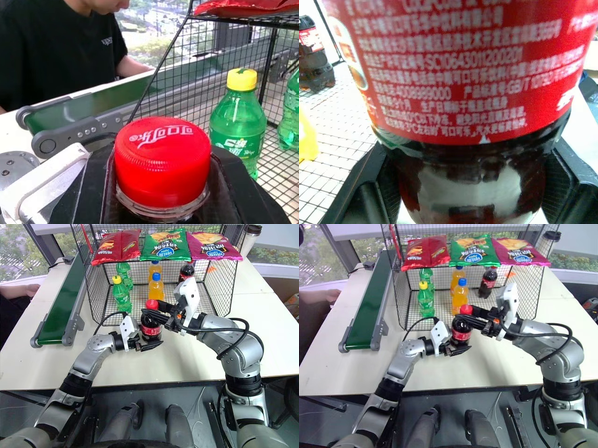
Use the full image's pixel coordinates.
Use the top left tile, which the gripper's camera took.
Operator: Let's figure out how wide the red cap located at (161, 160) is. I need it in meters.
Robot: 0.025 m
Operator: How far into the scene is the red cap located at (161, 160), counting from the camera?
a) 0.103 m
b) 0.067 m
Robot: b)
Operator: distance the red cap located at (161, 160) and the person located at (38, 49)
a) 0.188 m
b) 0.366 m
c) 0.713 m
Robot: c)
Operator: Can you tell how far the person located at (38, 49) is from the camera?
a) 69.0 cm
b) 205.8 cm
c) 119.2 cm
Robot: a)
